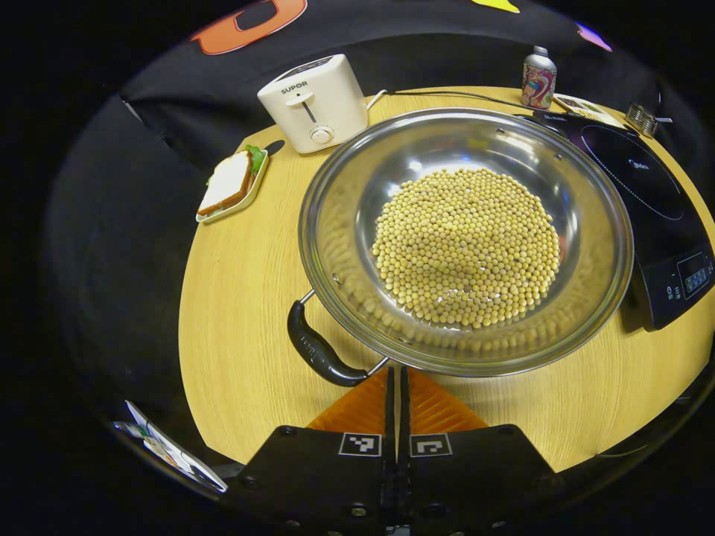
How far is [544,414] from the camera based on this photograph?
0.358 feet

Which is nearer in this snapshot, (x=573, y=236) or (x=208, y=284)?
(x=573, y=236)

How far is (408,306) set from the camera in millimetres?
182

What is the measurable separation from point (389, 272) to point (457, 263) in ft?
0.193

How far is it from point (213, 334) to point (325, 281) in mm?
200

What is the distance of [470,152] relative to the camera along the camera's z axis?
0.686ft

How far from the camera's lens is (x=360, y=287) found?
179 mm

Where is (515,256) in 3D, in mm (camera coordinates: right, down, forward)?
(134, -12, 172)

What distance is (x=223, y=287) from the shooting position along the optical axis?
269 mm

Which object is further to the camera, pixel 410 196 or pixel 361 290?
pixel 410 196

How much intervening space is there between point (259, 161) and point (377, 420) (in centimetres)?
41.3

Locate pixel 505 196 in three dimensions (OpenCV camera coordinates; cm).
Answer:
(14.4, -8.5, 19.5)

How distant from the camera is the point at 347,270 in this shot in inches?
7.20

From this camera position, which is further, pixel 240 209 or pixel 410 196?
pixel 240 209

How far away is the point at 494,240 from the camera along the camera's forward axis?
18.3 cm

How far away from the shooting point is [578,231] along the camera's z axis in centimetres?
14.5

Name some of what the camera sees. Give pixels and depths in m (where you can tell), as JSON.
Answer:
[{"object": "can", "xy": [539, 78]}, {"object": "black induction cooktop", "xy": [643, 186]}, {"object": "white toaster", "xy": [316, 104], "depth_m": 0.236}, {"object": "sandwich plate", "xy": [230, 186], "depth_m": 0.306}, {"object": "steel pot", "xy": [584, 223], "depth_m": 0.139}]

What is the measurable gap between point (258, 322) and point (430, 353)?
0.181 meters
